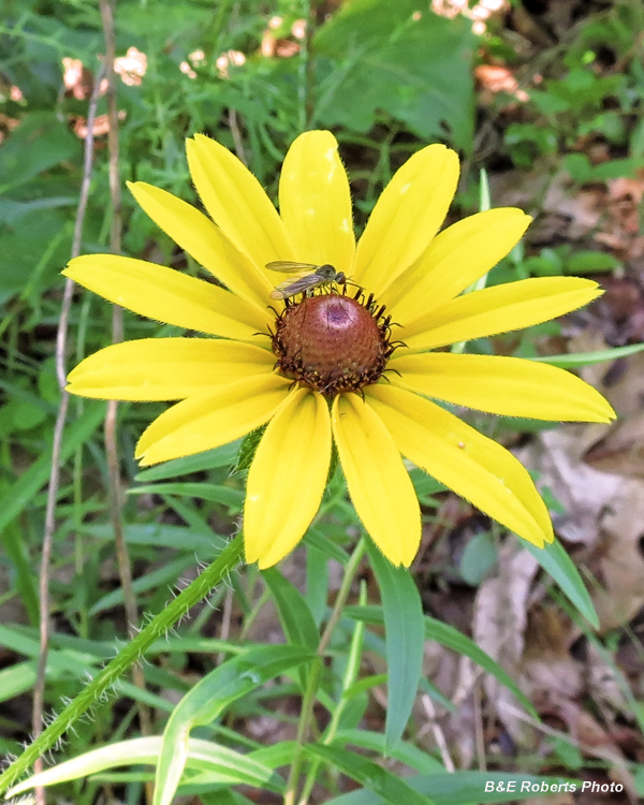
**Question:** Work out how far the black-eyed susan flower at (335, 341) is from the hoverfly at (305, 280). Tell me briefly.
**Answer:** Close to 1.0 cm.

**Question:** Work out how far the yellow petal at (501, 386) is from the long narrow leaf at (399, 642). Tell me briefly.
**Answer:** Close to 3.5 cm.

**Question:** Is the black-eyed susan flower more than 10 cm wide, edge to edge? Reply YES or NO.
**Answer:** NO.

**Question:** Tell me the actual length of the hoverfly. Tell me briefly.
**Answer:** Roughly 1.1 cm at its longest.

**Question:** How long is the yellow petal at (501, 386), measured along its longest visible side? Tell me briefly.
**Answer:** Roughly 2.9 cm.

